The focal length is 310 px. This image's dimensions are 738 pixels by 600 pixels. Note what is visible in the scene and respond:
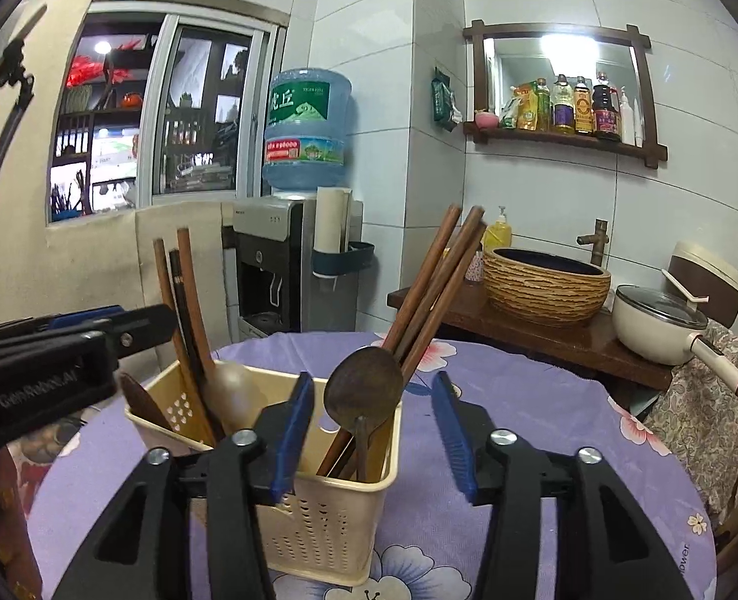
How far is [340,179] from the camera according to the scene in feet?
3.015

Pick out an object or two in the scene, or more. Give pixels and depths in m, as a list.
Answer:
- cream utensil basket (332, 521): 0.116 m

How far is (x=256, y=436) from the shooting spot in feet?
0.258

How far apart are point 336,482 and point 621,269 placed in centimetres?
112.1

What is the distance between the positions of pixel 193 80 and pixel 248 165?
41.4 cm

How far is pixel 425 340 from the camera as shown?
152 millimetres

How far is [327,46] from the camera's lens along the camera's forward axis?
877mm

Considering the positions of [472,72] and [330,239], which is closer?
[330,239]

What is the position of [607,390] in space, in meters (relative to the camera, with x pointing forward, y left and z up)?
(0.534, -0.558, -0.214)

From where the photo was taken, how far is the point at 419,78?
2.460 ft

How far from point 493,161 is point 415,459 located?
3.547 feet

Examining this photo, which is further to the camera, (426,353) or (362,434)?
(426,353)

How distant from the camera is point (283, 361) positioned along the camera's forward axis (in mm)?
457

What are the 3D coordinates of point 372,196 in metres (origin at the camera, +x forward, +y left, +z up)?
(0.912, -0.012, 0.319)

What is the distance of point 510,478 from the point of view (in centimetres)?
6.1

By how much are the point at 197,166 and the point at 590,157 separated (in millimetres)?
1367

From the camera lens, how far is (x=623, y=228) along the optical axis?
2.455ft

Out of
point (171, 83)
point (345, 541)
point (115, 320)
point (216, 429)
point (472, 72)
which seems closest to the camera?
point (115, 320)
